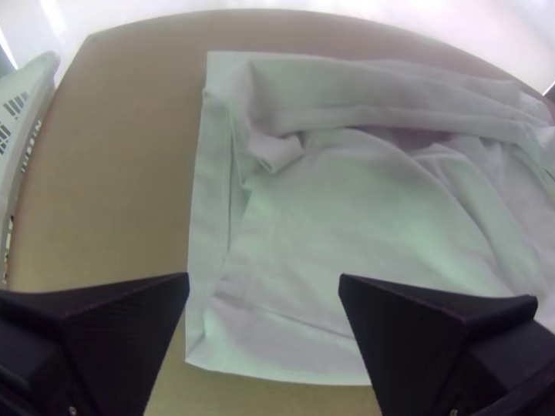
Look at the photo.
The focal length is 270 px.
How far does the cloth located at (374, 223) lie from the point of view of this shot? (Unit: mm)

roughly 193 millimeters

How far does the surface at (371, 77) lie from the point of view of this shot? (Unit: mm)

roughly 200 millimeters

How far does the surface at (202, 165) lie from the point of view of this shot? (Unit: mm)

roughly 198 millimeters

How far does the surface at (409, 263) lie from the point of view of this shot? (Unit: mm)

roughly 186 millimeters

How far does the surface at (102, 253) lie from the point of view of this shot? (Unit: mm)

roughly 164 millimeters

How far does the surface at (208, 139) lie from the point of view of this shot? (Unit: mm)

roughly 207 millimeters

